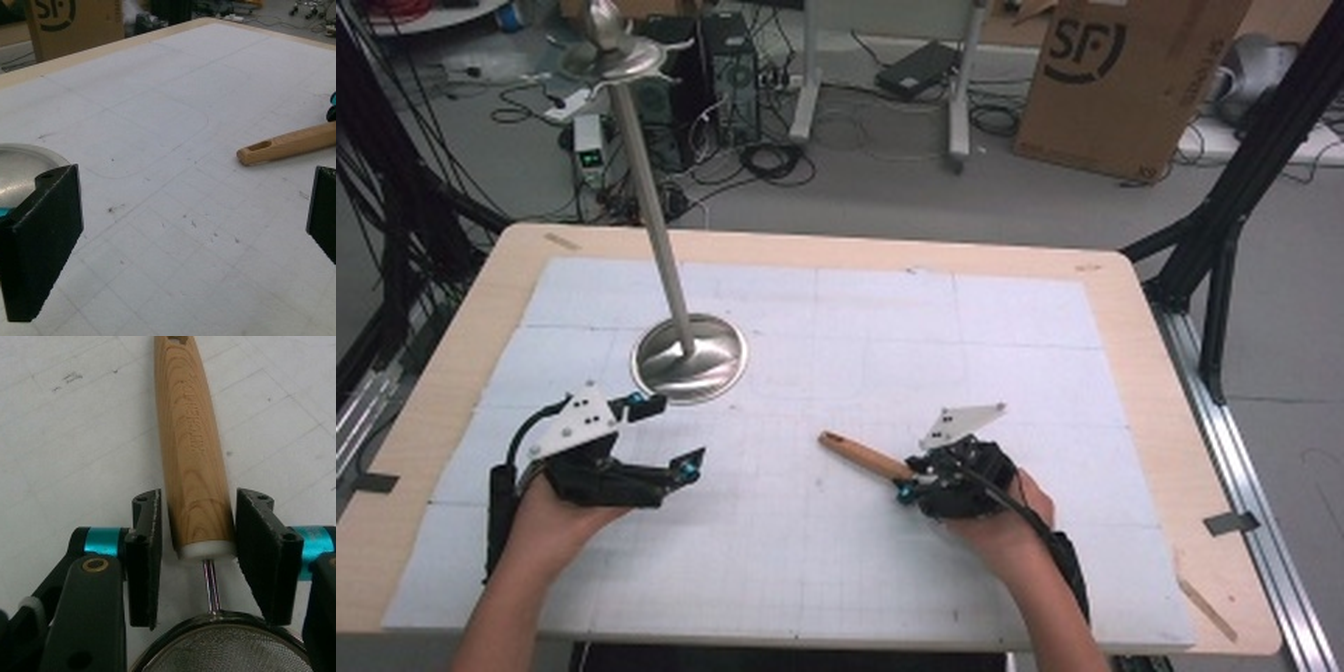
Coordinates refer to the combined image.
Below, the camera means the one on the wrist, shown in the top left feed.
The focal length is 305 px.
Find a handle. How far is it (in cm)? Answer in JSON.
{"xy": [295, 142], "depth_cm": 26.7}
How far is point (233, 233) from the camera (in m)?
0.21
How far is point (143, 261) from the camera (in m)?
0.19
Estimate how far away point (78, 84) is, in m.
0.38
